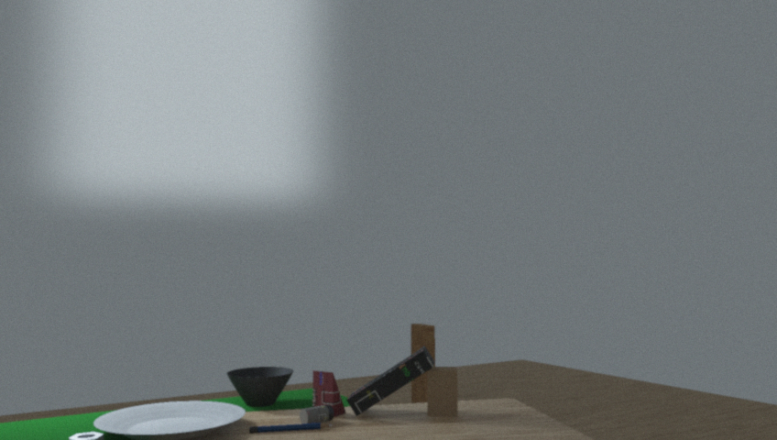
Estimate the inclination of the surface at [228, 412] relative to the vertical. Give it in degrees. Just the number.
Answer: 69
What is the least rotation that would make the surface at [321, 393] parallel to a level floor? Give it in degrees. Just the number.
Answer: 90
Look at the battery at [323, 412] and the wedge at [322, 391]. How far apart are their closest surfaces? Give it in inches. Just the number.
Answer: 0.6
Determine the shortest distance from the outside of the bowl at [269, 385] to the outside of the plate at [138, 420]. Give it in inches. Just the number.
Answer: 2.1
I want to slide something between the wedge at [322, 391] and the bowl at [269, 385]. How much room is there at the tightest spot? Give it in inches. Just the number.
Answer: 3.1
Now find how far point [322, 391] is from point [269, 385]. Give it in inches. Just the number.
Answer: 4.5
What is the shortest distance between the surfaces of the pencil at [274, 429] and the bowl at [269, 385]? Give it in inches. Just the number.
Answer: 6.2
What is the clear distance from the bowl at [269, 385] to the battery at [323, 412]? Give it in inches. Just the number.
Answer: 5.0
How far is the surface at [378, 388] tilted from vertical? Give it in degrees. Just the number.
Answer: 0
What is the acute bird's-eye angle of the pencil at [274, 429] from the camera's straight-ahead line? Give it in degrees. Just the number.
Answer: 78
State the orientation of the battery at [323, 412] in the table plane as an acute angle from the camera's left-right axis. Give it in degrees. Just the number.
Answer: 40
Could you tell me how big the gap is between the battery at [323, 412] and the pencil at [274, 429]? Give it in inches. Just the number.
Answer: 0.6
